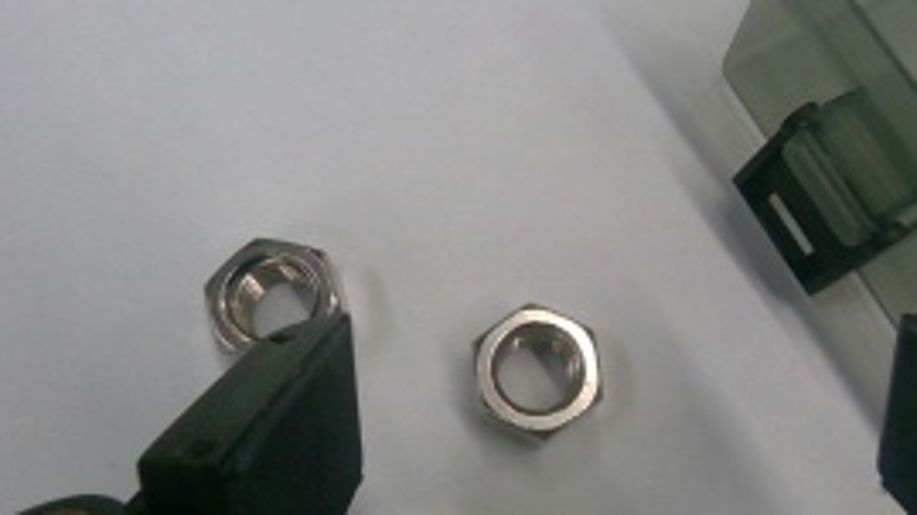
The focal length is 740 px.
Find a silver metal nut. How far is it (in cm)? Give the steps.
Location: (274, 264)
Edge pixels: (208, 310), (329, 263)
Size in pixels = √((329 - 208)² + (310 - 263)²) = 130 px
Actual size ≈ 2.1 cm
Distance from the camera = focal length × actual size / size in pixels = 740 × 2.1 / 130 = 12.0 cm
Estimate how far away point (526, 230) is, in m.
0.140
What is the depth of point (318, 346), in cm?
8.5
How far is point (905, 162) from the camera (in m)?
0.109
